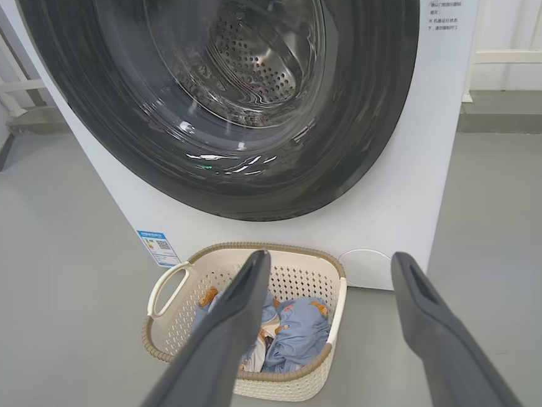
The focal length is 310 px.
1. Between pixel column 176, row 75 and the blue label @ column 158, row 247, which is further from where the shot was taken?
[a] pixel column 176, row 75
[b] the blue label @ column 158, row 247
b
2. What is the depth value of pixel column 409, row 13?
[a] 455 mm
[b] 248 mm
b
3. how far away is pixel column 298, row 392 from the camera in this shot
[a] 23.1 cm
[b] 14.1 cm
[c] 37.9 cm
c
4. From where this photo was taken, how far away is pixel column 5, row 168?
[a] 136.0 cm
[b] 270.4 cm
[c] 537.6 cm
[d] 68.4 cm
a
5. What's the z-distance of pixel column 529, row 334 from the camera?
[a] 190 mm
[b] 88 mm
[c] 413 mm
c
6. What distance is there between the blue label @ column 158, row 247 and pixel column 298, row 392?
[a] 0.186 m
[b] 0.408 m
b
